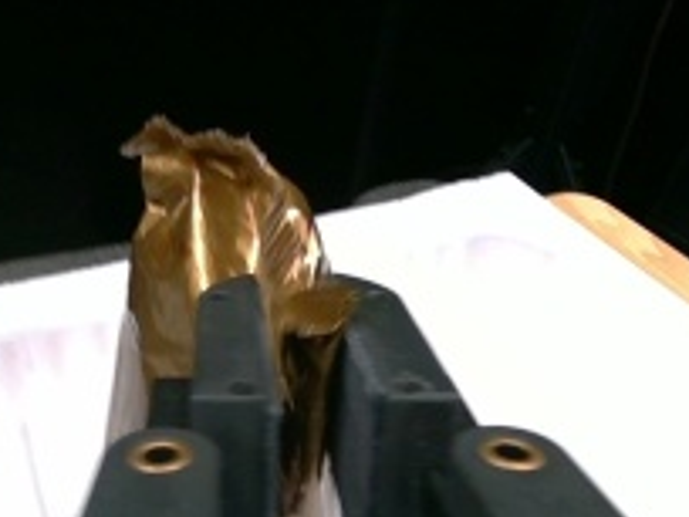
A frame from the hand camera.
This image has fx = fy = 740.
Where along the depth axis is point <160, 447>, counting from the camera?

6.8 centimetres

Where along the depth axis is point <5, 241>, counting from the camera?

131.5 centimetres

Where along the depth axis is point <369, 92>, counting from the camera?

151.2 centimetres

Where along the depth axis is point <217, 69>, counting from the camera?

131.8 centimetres

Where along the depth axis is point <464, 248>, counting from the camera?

29.0 centimetres

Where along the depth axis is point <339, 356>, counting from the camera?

9.1 centimetres

